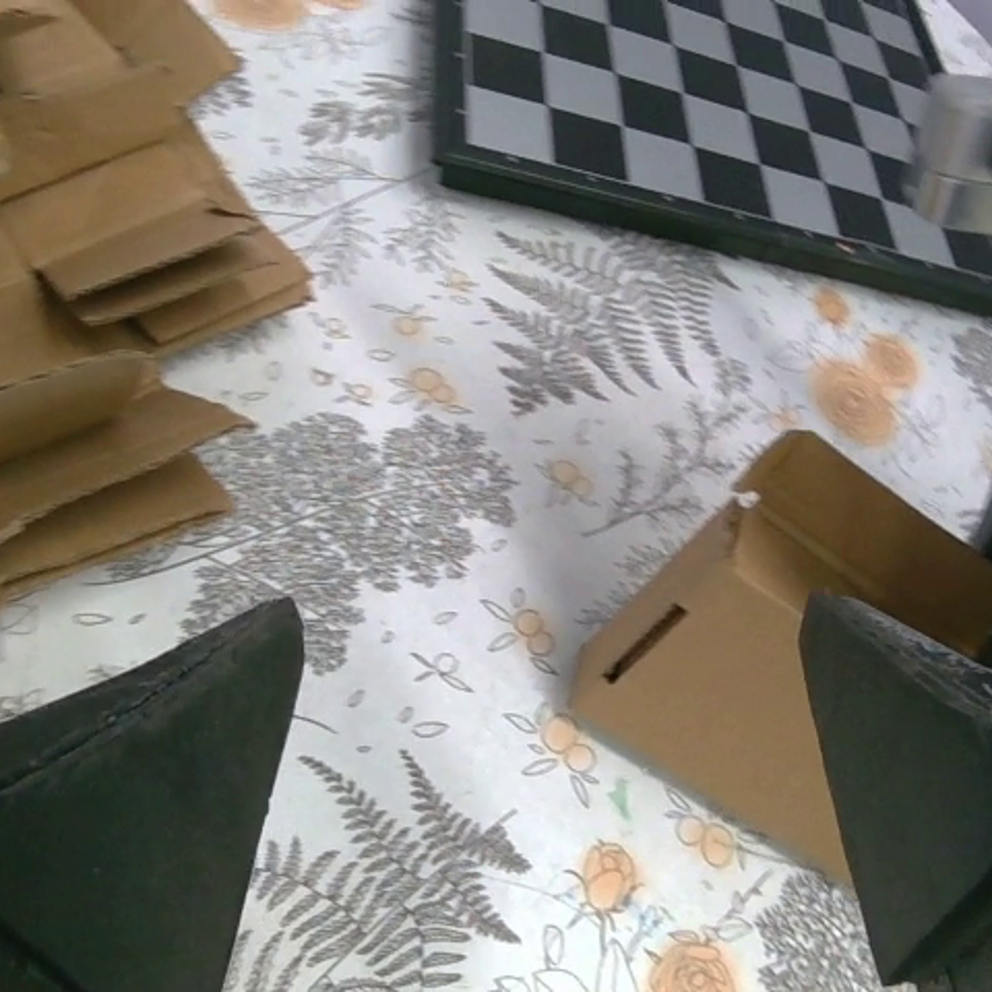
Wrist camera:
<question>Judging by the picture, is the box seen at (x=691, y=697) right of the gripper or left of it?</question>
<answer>Right</answer>
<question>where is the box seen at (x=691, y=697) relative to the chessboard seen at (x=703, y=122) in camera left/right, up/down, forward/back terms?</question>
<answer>0.03 metres left; 0.24 metres down; 0.17 metres back</answer>
